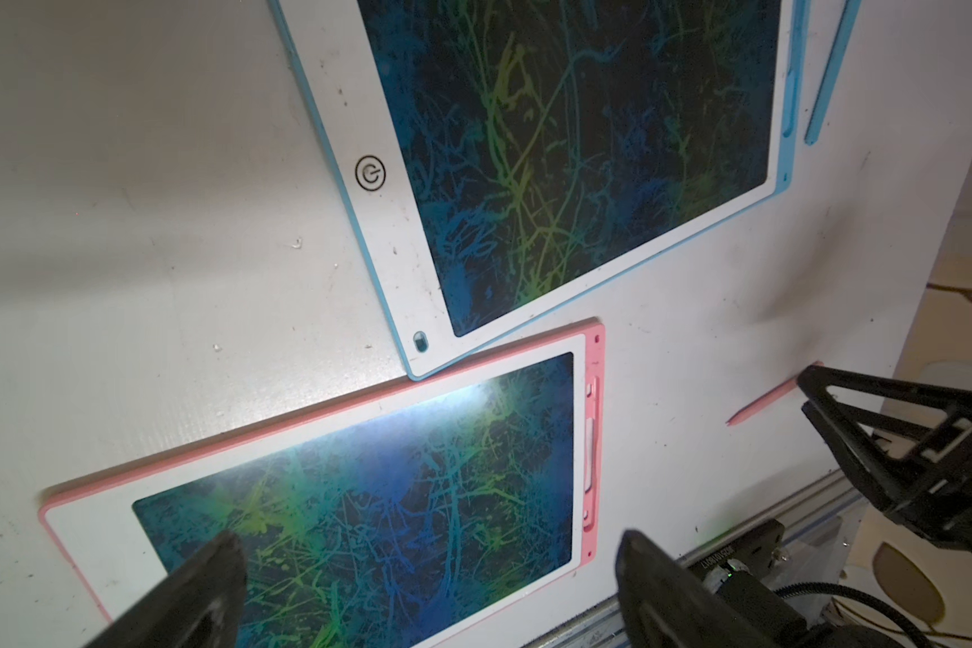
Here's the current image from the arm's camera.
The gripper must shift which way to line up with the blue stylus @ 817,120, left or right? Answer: Right
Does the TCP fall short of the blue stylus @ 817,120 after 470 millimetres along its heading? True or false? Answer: False
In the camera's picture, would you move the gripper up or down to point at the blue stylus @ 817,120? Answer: Up
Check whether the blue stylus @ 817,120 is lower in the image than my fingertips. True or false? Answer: False
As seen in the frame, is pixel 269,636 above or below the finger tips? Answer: Below
